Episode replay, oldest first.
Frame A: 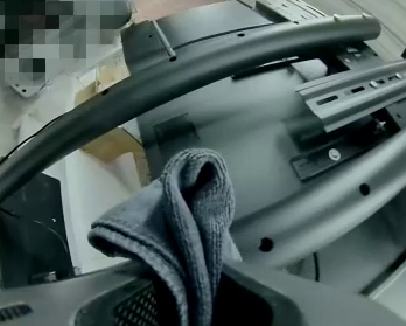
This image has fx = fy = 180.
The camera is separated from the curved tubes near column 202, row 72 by 19.7 centimetres.
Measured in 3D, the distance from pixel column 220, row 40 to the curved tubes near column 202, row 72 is 5.3 centimetres.
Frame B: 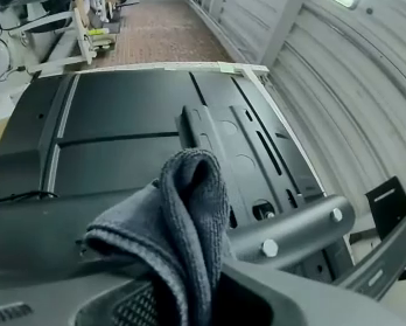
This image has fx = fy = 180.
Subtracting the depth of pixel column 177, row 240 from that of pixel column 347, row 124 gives 126.3 centimetres.
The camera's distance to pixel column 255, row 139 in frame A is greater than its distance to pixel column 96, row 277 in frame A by 17.8 centimetres.
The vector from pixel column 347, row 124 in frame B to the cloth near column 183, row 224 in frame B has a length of 184.8 centimetres.
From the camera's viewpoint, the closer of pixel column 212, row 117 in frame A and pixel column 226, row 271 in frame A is pixel column 226, row 271 in frame A.
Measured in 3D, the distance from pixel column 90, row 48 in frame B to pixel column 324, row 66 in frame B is 250.4 centimetres.
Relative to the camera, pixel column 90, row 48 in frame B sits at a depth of 163.2 centimetres.
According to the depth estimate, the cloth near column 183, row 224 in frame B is 7.8 centimetres from the camera.
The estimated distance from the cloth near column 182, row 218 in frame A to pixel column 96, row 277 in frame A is 4.8 centimetres.
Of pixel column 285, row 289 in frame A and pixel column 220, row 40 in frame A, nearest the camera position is pixel column 285, row 289 in frame A.
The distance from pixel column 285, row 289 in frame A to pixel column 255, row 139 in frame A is 20.2 centimetres.
